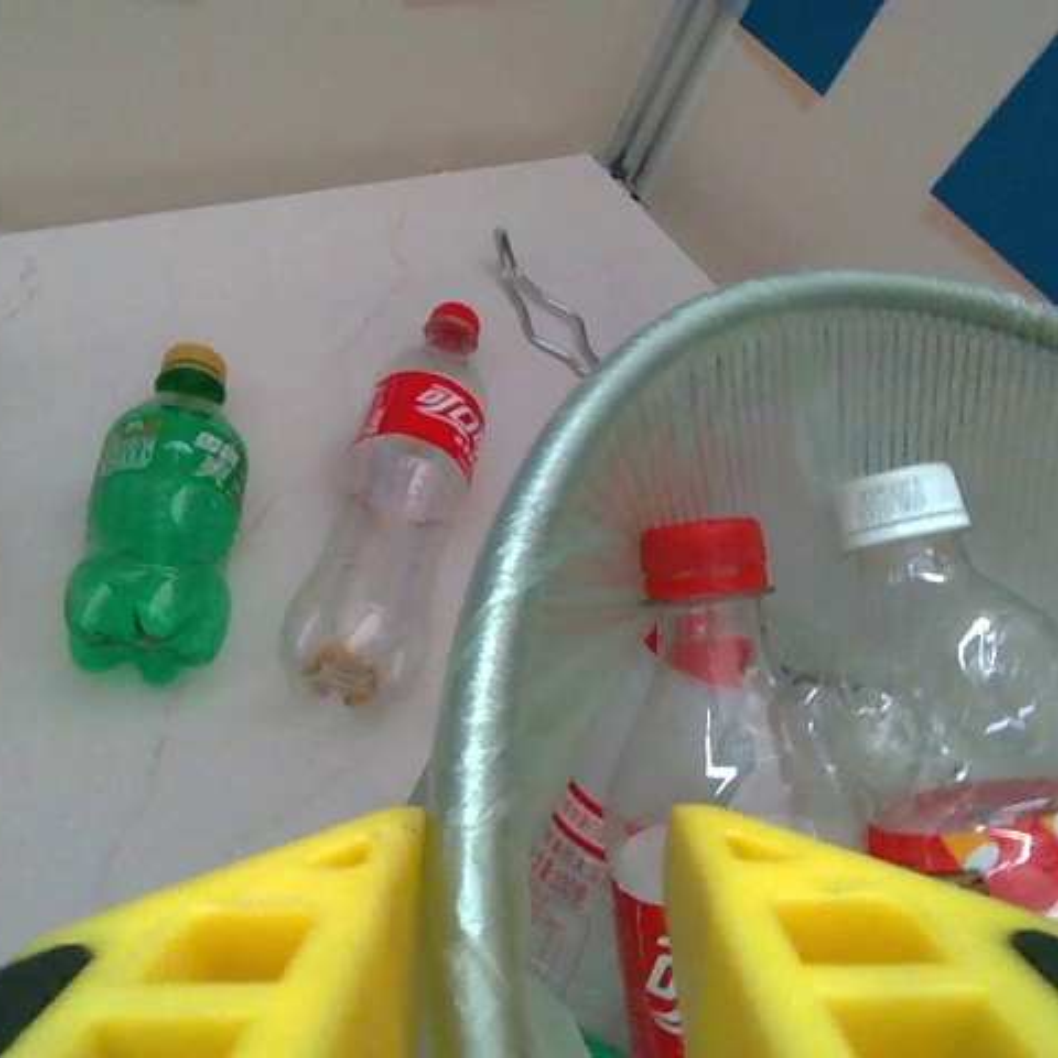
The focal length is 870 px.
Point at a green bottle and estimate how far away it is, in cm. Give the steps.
Location: (146, 594)
Opposite edges: (92, 497), (236, 527)
Span in the image = √((236 - 92)² + (527 - 497)²) = 147 px
Actual span ≈ 5.7 cm
Depth = focal length × actual span / span in the image = 870 × 5.7 / 147 = 33.7 cm
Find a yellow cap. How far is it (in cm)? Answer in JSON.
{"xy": [186, 353], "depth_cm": 40.8}
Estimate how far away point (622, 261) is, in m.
0.66
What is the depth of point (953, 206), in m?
0.60
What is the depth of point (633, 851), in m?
0.20
